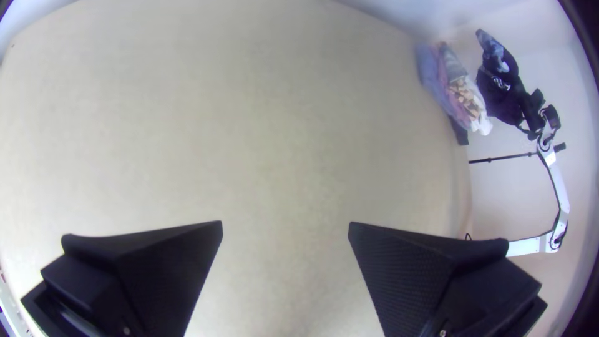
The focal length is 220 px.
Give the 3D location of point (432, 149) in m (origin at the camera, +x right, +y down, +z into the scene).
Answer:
(0.350, -0.055, 0.421)

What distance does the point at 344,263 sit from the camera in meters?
0.272

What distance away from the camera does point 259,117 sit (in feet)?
0.771

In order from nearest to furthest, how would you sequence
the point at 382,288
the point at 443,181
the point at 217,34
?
the point at 382,288, the point at 217,34, the point at 443,181

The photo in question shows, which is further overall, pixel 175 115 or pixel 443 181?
pixel 443 181

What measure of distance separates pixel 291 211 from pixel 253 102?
133 mm

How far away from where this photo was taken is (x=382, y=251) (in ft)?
0.231

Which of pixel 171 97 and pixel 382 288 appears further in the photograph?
pixel 171 97

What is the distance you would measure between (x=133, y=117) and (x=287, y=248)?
0.721 feet

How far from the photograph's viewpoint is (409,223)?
34.9cm

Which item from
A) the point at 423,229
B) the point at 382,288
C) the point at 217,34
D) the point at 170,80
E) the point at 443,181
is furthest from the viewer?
the point at 443,181

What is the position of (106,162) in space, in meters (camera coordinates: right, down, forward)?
(-0.175, -0.010, 0.158)

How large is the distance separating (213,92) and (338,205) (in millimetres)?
205

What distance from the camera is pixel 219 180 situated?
21.0 cm

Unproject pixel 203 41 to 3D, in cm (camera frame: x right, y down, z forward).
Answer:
(-9.7, -15.8, 21.1)

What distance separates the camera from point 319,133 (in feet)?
0.885

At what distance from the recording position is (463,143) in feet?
1.716

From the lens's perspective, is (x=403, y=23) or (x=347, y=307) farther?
(x=403, y=23)

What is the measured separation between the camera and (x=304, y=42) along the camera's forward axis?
277mm

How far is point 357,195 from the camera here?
0.954 ft

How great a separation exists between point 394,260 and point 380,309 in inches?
1.05

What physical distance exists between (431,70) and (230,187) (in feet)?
1.837

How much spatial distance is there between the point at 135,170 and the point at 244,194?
0.116m
